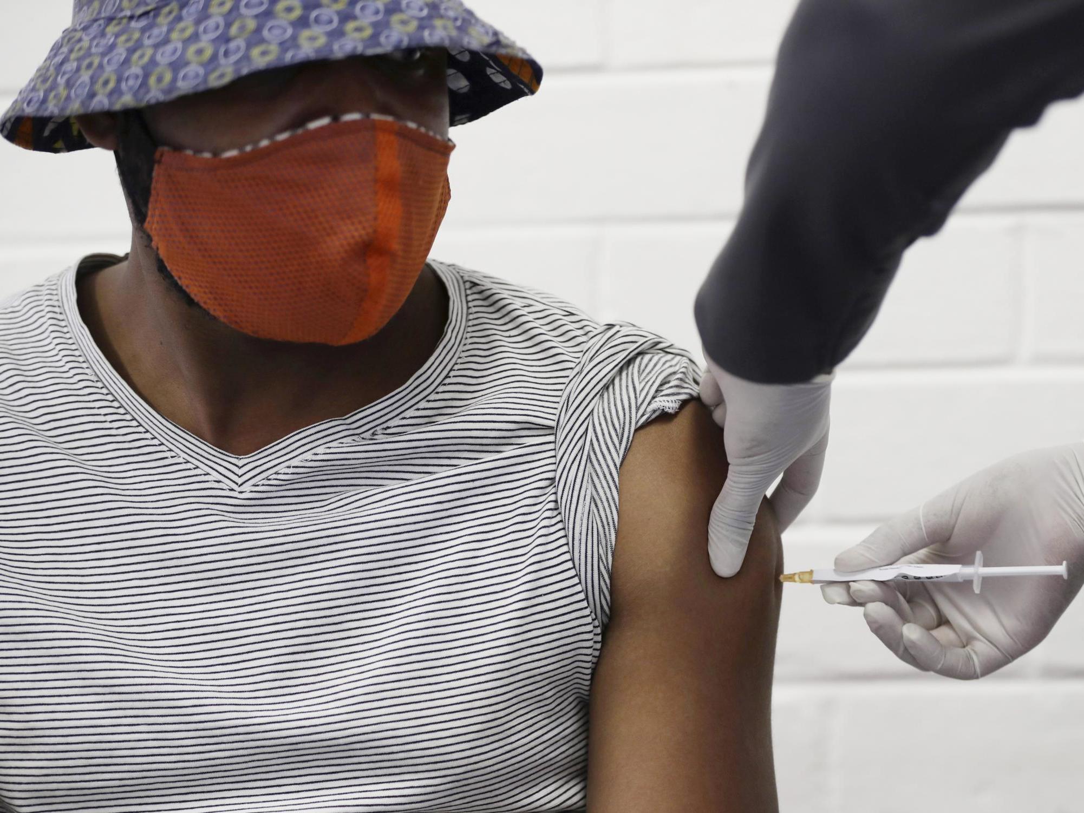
[INFO] the latex glove at column 763, row 454 depth: 30.1 inches
[INFO] the orange face mask at column 304, row 228 to the latex glove at column 763, row 454 dist: 9.3 inches
[INFO] the orange face mask depth estimate: 29.5 inches
[INFO] distance from camera to the syringe: 31.8 inches
[INFO] point column 420, row 346 observed depth: 34.2 inches
